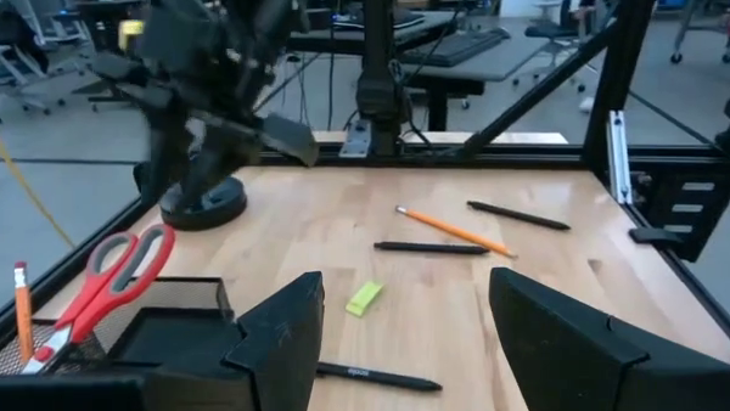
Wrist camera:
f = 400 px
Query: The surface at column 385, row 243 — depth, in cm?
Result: Approximately 51.5 cm.
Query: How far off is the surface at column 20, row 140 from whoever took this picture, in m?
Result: Approximately 3.409 m.
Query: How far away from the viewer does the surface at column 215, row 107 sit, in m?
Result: Approximately 0.308 m.
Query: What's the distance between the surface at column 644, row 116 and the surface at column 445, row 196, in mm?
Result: Approximately 3328 mm.
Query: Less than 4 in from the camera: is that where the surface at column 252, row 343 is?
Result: Yes.
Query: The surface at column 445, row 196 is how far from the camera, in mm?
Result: Approximately 621 mm.
